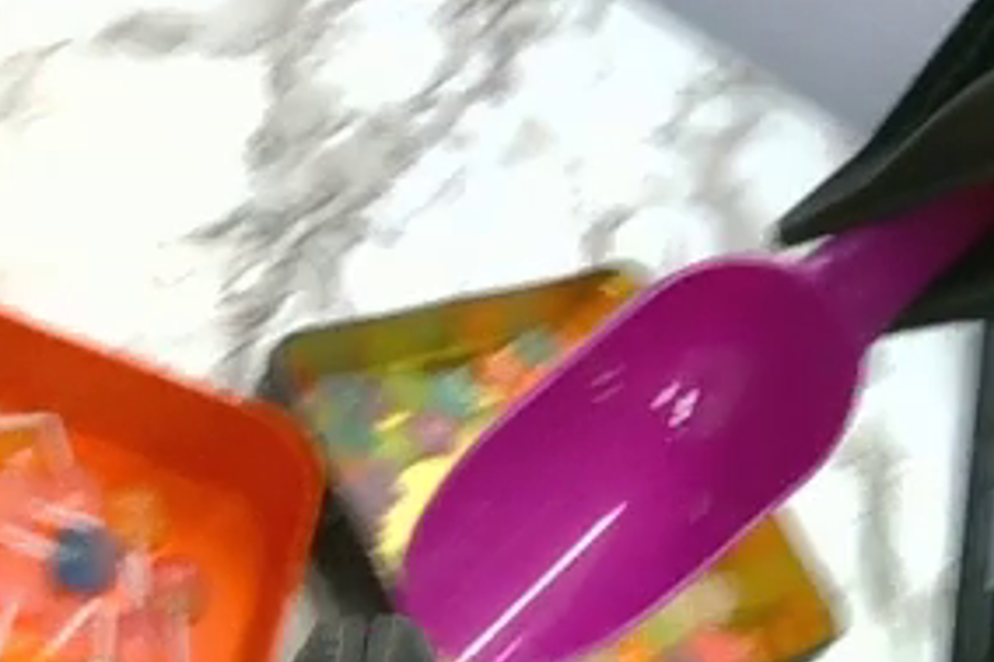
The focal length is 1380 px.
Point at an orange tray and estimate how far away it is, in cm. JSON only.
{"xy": [232, 467], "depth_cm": 46.3}
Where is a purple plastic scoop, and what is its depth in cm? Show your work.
Pixel: (691, 415)
Edge pixels: (635, 302), (794, 484)
Size in the image = sqrt((794 - 635)^2 + (484 - 302)^2) = 242 px
True size: about 5.7 cm
Depth = focal length * true size / size in the image = 1380 * 5.7 / 242 = 32.5 cm
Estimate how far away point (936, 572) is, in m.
0.614
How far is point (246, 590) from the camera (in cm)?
46.2
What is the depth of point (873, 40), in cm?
74.6
